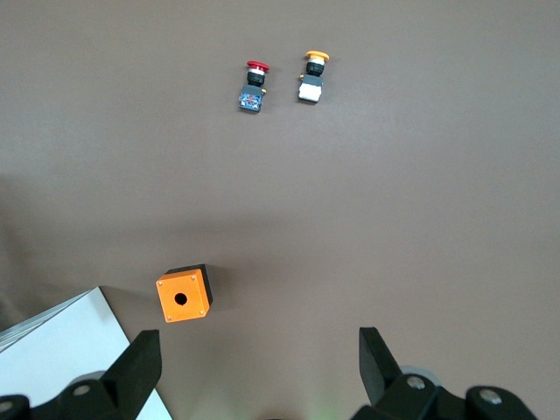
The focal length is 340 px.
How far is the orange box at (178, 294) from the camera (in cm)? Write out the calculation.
Real size: about 8.6 cm
Opposite edges: (159, 298), (209, 288)
Size in the image = sqrt((209 - 159)^2 + (298 - 288)^2) = 51 px
Distance = focal length * real size / size in the image = 340 * 8.6 / 51 = 57.3 cm
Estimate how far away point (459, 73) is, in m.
0.576
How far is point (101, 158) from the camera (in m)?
0.609
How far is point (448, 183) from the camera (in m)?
0.607
